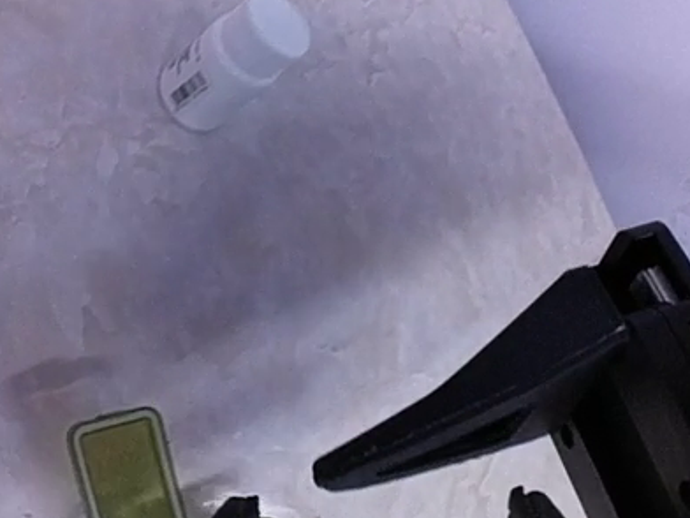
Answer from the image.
**Question:** What's the camera's distance to the little white bottle located at (233, 59) (inches)? Digits only.
**Answer:** 8.3

**Question:** Tell me how far into the scene pixel (456, 339) sits, measured from the camera. [inches] Digits only.
**Answer:** 12.9

**Question:** Pixel (331, 106): less than 8 in from camera?
**Answer:** no

